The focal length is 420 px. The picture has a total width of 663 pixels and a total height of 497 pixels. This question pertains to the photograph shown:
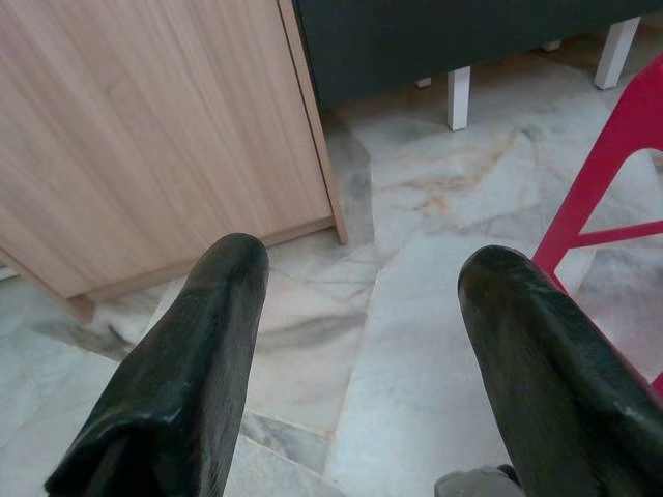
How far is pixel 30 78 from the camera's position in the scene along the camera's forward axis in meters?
0.525

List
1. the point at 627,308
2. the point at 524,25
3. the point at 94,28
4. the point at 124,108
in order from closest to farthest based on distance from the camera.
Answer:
the point at 94,28 → the point at 124,108 → the point at 627,308 → the point at 524,25

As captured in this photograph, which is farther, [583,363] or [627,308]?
[627,308]

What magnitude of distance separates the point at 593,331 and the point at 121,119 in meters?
0.654

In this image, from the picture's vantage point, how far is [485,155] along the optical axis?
1.011 m

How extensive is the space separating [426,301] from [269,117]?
1.384 ft

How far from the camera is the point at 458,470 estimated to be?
0.584 meters

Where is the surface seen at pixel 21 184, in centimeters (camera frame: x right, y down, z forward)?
(-46.5, -9.3, 62.4)

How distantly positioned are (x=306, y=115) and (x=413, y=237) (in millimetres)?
360

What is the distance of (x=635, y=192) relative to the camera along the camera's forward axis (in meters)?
0.865

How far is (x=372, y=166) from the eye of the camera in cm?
105.6

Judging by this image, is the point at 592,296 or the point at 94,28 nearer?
the point at 94,28

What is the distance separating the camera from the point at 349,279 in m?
0.839

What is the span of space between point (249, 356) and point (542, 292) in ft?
0.198

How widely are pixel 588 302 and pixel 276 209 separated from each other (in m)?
0.572

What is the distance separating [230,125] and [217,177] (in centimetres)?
9.9

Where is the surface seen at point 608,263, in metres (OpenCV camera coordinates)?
(0.500, 0.030, 0.763)

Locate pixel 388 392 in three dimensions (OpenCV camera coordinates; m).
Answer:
(0.089, 0.235, 0.679)

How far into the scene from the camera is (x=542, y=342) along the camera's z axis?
6.8 cm

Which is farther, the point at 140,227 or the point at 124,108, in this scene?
the point at 140,227

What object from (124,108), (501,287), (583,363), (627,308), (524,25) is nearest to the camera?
(583,363)

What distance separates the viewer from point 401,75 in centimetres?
83.4

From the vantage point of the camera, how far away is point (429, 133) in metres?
1.105
